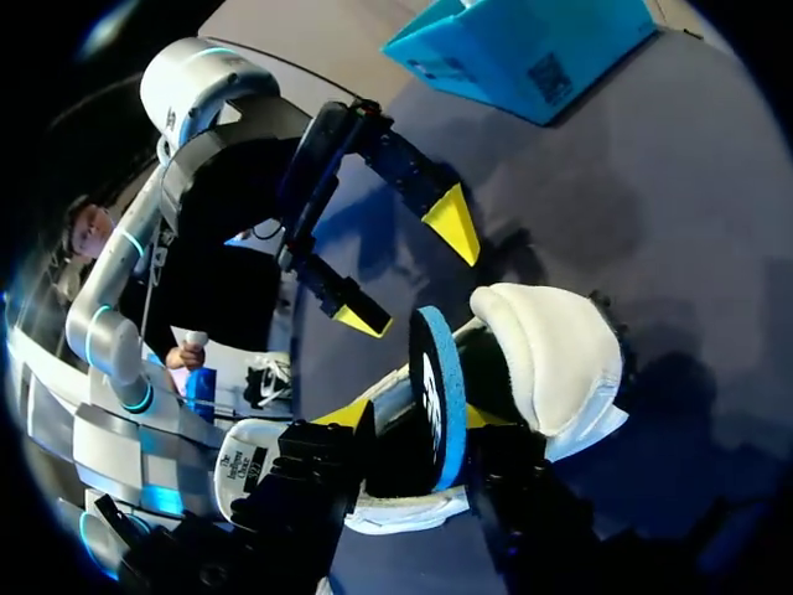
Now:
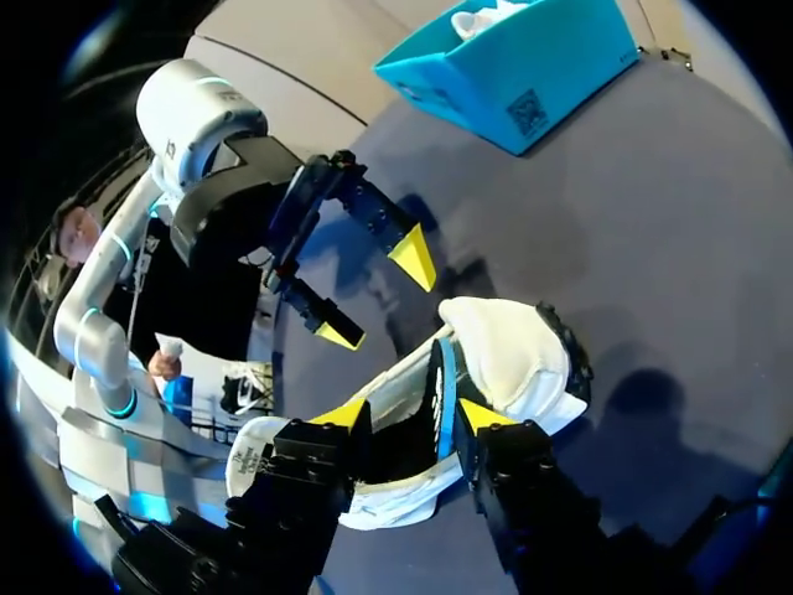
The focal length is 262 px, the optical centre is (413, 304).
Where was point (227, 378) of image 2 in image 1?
[250, 369]
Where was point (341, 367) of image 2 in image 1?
[364, 356]
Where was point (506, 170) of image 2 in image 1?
[535, 138]
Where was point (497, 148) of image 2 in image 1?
[523, 117]
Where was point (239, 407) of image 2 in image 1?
[262, 397]
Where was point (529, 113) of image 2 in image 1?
[552, 79]
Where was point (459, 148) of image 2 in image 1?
[481, 119]
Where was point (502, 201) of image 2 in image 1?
[534, 170]
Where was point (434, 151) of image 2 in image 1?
[455, 125]
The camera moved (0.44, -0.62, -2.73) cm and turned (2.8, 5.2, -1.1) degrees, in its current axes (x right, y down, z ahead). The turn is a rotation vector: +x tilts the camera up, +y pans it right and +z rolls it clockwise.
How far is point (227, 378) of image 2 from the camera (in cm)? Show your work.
In image 1: (250, 369)
Lens distortion: too large to triangulate
Depth ≈ 200.8 cm
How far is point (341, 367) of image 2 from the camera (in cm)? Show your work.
In image 1: (364, 356)
Lens distortion: small
With the camera's turn undone = (364, 356) rotated by (-2.8, -5.2, 1.1) degrees = (337, 370)
Disparity in x = 337 - 341 = -4 px, too small to triangulate
Depth ≈ 35.2 cm
